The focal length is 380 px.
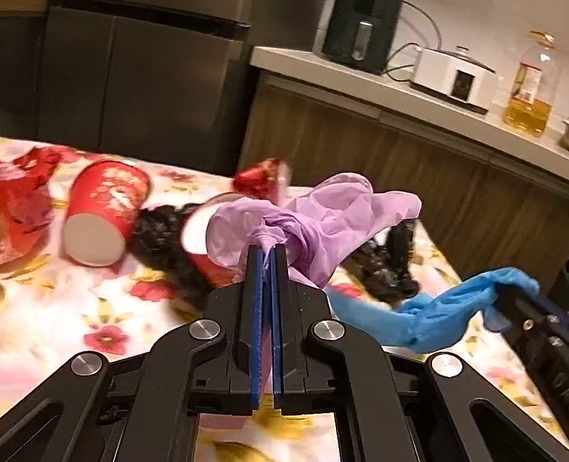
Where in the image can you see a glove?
(321, 217)

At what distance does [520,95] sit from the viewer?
3.175 feet

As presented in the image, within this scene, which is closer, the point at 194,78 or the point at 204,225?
the point at 204,225

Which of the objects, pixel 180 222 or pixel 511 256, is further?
pixel 511 256

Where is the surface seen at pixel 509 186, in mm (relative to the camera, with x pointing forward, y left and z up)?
(795, -545, 86)

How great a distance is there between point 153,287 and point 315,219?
0.586ft

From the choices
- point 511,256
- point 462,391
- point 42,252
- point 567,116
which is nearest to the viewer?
point 462,391

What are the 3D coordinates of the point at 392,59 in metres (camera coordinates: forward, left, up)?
(1.163, -0.381, 0.577)

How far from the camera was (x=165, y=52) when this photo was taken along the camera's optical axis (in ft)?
2.58

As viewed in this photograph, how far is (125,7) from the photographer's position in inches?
30.39

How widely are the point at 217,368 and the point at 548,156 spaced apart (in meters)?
0.92

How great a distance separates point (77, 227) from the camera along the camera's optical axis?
246 millimetres

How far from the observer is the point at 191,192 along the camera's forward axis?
43.0 centimetres

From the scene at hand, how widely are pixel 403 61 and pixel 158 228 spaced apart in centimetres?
115.4

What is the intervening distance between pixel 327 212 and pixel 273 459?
14.8 centimetres

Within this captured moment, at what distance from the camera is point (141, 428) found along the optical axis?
5.7cm

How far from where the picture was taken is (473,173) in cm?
81.2

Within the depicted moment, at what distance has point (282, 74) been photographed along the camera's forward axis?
33.17 inches
